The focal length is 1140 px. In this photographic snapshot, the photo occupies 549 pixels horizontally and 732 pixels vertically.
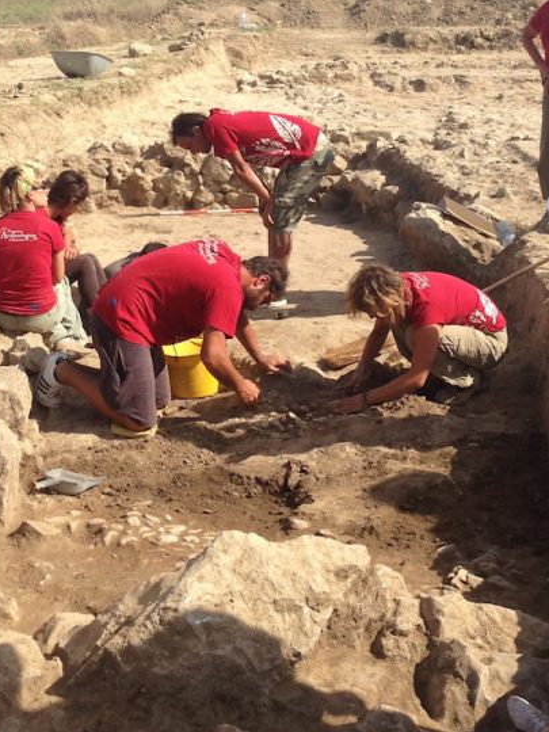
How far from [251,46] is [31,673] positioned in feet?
55.6

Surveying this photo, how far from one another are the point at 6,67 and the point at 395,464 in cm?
1228

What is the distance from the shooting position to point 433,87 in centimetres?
1676

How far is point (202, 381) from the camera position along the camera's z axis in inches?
254

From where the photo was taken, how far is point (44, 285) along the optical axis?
22.0ft

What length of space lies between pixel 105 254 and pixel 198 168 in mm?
1847

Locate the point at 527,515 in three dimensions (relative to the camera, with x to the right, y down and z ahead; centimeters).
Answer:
(112, 66, 512)

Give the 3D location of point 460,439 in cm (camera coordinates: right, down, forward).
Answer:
(92, 36, 571)

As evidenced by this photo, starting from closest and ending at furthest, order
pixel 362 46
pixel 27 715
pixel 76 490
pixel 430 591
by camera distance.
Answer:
1. pixel 27 715
2. pixel 430 591
3. pixel 76 490
4. pixel 362 46

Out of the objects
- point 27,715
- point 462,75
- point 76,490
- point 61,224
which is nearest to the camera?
point 27,715

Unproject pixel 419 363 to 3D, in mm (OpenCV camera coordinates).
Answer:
(729, -13, 5759)

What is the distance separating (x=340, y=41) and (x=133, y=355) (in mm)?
19133

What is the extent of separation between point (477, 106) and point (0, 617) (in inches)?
468

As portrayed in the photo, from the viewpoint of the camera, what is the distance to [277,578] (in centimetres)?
365

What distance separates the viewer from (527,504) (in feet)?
17.1

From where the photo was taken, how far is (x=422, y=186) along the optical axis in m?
9.99

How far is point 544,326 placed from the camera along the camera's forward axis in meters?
6.46

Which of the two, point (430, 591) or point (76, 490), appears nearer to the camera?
point (430, 591)

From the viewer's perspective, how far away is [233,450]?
5807 millimetres

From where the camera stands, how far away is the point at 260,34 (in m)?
21.1

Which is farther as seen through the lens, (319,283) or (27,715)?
(319,283)

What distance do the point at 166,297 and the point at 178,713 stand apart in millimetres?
2622

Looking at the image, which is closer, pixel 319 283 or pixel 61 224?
pixel 61 224
